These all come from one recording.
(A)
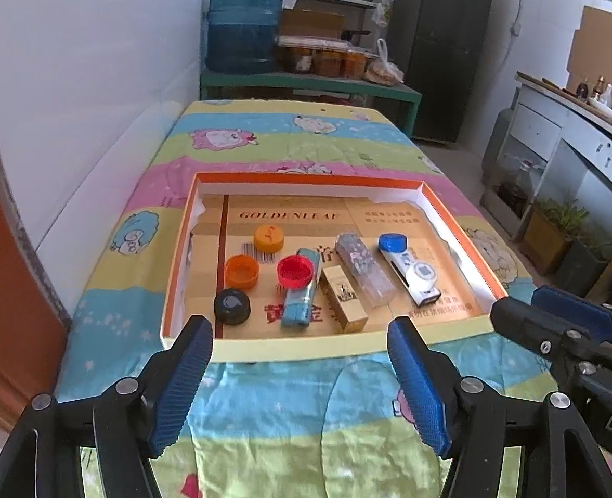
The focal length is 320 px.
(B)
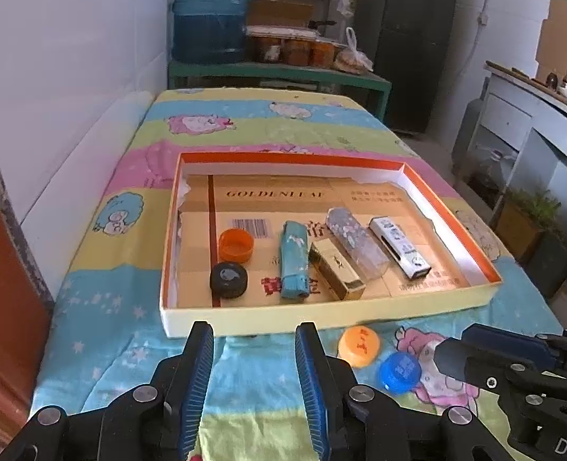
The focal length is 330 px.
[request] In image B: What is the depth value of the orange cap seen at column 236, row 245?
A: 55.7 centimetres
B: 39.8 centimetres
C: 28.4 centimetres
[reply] C
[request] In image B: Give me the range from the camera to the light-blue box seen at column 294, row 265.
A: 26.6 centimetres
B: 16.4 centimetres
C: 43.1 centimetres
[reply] A
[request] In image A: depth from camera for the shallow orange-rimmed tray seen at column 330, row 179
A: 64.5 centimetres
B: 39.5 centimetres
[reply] B
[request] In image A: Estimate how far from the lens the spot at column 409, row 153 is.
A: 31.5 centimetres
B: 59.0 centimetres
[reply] B
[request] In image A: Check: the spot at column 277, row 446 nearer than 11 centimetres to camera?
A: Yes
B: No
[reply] B
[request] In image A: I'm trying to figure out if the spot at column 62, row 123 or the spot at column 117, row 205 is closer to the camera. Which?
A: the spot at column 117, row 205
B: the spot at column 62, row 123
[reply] B
